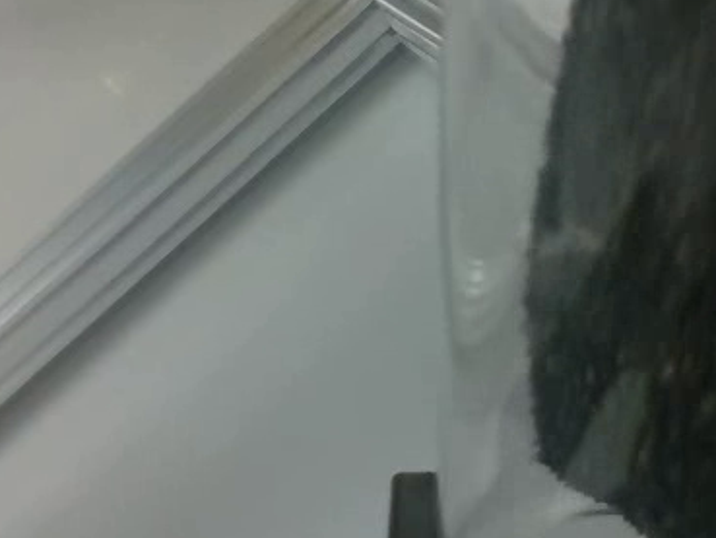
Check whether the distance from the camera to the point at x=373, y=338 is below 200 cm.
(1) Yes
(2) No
1
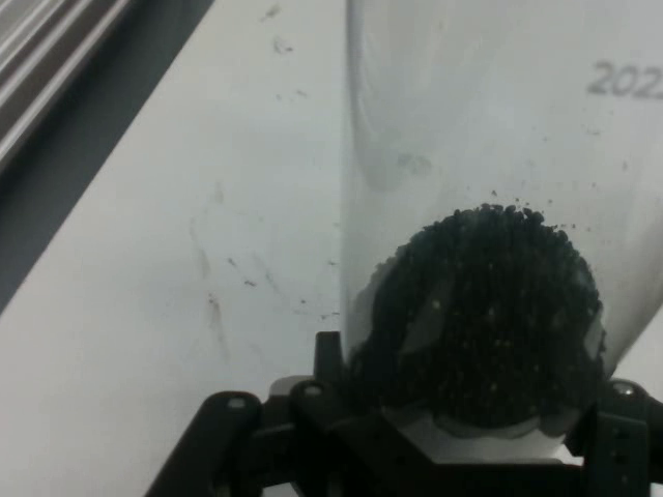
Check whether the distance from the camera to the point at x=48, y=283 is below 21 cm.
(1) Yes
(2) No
2
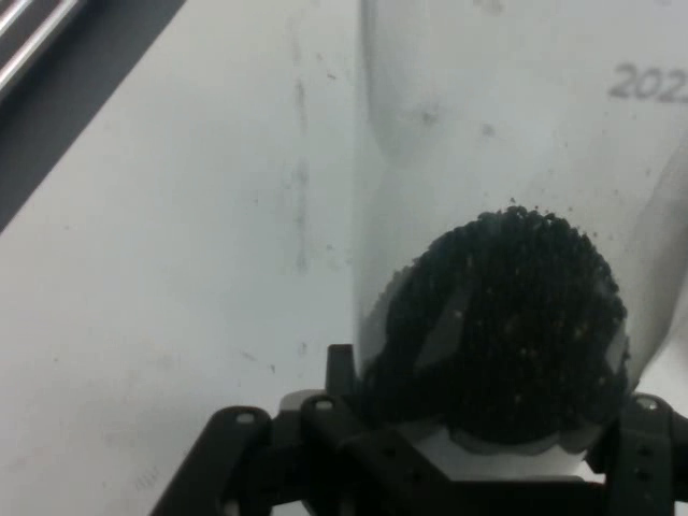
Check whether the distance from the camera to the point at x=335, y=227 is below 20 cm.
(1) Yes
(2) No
2
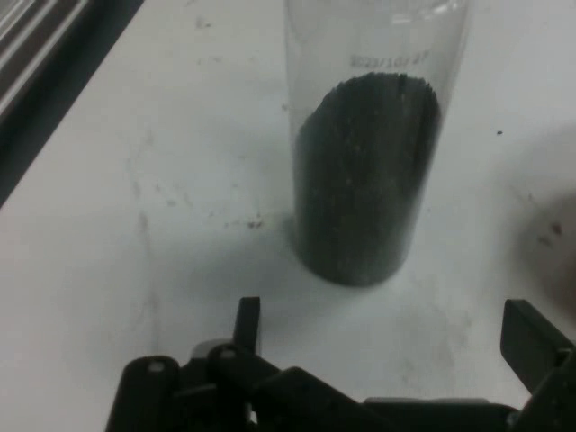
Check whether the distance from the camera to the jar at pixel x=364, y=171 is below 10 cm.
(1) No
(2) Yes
1
